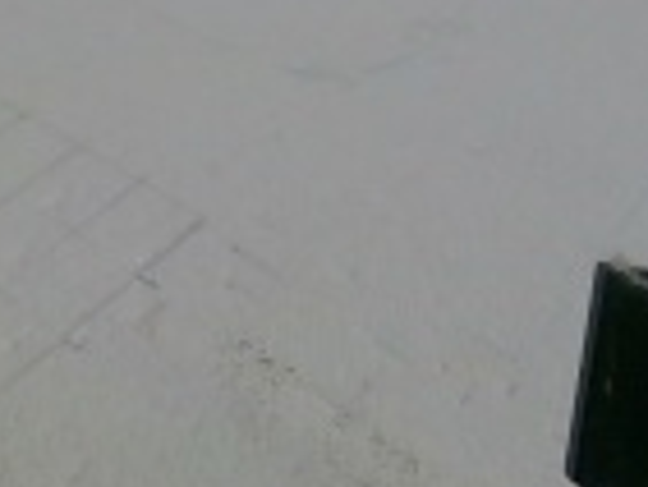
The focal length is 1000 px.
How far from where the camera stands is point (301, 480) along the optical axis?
0.619 feet

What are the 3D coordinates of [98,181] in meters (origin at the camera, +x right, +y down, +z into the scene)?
(-0.054, -0.015, 0.238)

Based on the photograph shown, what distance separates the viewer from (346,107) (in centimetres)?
27.2

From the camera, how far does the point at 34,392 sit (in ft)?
0.628

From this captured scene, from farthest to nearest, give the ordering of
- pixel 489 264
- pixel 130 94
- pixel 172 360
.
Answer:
pixel 130 94 → pixel 489 264 → pixel 172 360

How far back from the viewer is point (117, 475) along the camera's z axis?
182 millimetres

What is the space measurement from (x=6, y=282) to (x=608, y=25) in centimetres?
19.8

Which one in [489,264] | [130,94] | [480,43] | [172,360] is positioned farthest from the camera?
[480,43]

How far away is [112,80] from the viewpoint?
26.7 centimetres

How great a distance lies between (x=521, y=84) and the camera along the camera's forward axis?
291 mm

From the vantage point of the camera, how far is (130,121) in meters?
0.255

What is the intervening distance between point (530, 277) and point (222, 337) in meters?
0.072

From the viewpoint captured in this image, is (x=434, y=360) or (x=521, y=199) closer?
(x=434, y=360)

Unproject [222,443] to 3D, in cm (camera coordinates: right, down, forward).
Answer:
(-2.0, 3.8, 19.1)

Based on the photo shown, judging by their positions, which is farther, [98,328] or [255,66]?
[255,66]

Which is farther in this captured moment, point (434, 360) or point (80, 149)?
point (80, 149)

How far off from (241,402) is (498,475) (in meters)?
0.050

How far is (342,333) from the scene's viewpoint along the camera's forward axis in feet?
0.710

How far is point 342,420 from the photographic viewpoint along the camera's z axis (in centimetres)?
20.0

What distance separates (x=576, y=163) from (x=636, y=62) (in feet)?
0.179

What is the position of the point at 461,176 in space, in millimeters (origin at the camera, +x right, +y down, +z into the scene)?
(32, -16, 259)

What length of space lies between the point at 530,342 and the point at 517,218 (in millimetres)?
39

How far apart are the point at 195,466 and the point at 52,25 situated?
15.2 centimetres
